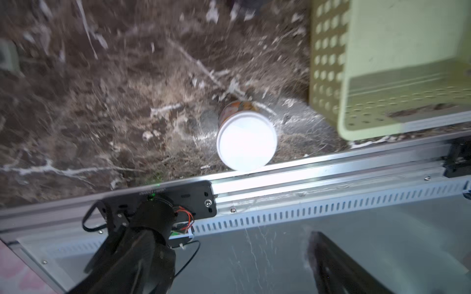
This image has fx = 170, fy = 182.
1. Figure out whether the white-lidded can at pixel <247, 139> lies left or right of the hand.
Confirmed: right.
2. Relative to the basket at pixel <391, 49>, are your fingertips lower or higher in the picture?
In the picture, the fingertips appear lower than the basket at pixel <391, 49>.
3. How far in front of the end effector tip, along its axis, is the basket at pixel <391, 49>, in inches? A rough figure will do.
Close to 7in.
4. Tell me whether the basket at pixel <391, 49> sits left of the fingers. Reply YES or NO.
NO
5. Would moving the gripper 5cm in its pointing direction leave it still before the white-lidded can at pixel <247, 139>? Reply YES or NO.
YES
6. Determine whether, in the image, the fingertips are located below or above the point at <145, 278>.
In the image, the fingertips are above the point at <145, 278>.
